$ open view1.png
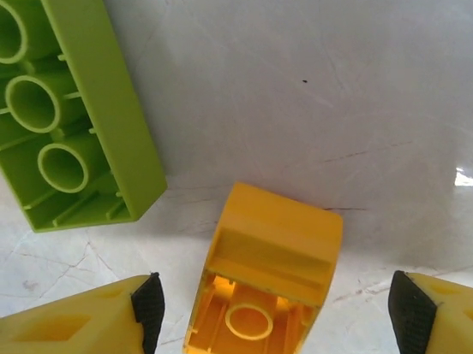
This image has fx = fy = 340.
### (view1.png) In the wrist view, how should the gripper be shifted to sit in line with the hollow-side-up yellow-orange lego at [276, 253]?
Right 0.000 m, up 0.015 m.

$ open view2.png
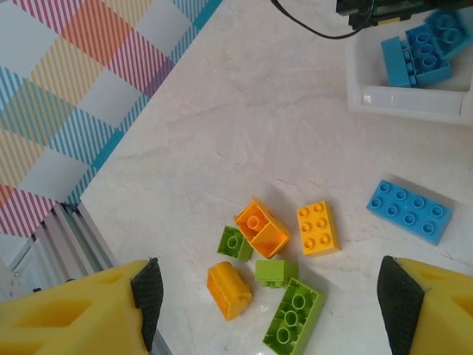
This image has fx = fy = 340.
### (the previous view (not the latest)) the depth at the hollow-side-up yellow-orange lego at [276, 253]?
0.084 m.

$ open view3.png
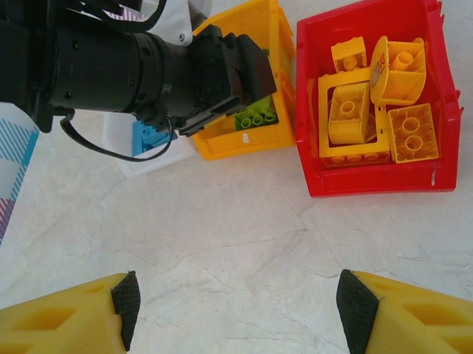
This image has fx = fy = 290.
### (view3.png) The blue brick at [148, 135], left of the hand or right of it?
Left.

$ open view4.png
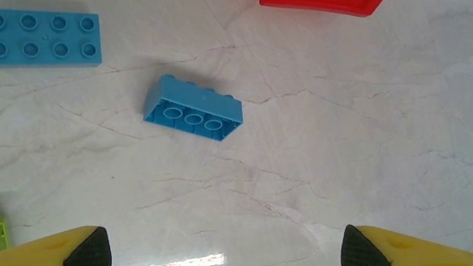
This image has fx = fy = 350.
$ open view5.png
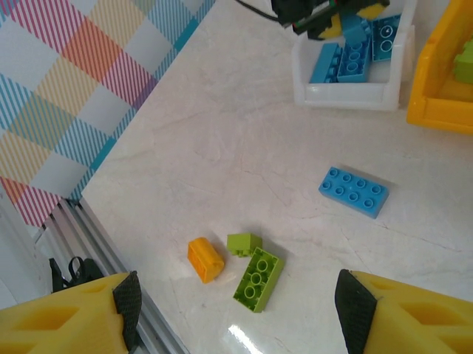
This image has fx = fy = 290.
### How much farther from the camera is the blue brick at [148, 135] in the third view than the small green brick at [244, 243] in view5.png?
0.090 m.

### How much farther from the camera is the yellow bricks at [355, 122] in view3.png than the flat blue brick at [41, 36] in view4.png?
0.067 m.

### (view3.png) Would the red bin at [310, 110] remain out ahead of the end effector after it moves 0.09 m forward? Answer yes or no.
Yes.

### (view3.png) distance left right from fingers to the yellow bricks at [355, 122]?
Right 0.113 m.

